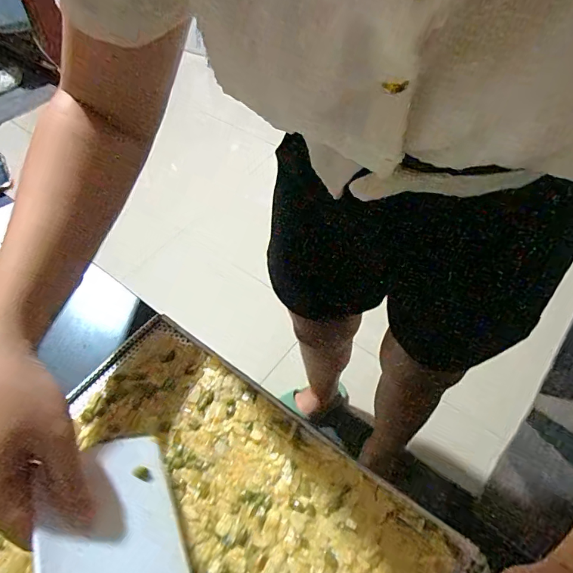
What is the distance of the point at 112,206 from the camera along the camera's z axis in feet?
1.076

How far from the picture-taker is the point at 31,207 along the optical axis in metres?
0.281

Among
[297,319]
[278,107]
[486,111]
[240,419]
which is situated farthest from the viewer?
[297,319]

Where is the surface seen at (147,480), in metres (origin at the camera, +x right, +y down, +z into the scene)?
(-0.098, 0.136, 0.282)

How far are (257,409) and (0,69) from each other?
2.529 metres

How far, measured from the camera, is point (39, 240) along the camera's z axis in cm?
27.4

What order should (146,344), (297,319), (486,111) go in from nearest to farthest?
(486,111) < (146,344) < (297,319)

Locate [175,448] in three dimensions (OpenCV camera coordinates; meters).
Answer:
(-0.091, 0.132, 0.330)

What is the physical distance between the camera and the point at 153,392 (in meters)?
0.357

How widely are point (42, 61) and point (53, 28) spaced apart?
0.246 meters

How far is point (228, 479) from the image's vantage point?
0.321m

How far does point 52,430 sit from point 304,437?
0.190m

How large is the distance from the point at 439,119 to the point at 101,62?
237 millimetres

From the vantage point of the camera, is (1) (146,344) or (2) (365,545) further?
(1) (146,344)

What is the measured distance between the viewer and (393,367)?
74.8cm

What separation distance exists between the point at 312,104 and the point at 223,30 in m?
0.066

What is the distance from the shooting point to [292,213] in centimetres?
65.9

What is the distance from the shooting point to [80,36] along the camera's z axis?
28.9 centimetres

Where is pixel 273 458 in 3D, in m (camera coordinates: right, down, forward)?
(-0.012, 0.137, 0.334)

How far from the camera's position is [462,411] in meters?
1.246

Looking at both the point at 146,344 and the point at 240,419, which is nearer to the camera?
the point at 240,419

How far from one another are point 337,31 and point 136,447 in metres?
0.281

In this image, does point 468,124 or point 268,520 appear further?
point 268,520
